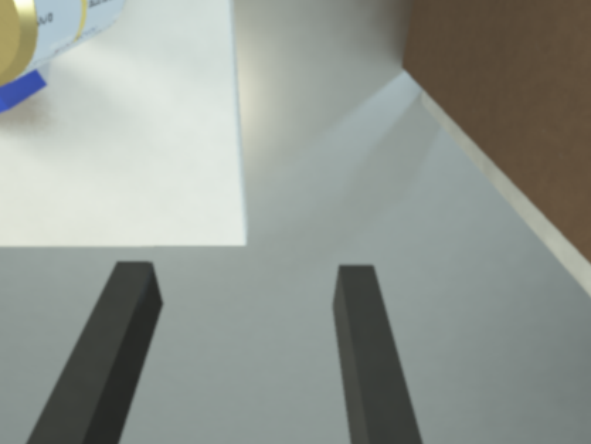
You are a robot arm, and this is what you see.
[INFO] pixel (319, 56) range from camera: 0.84 meters.
[INFO] pixel (530, 278) range from camera: 1.38 meters.
[INFO] pixel (454, 239) range from camera: 1.24 meters.
[INFO] pixel (277, 403) range from camera: 1.92 meters.
[INFO] pixel (196, 352) range from camera: 1.62 meters.
[INFO] pixel (360, 71) range from camera: 0.86 meters.
[INFO] depth to pixel (420, 139): 0.99 meters.
[INFO] d(pixel (277, 403), pixel (196, 352)): 0.57 meters.
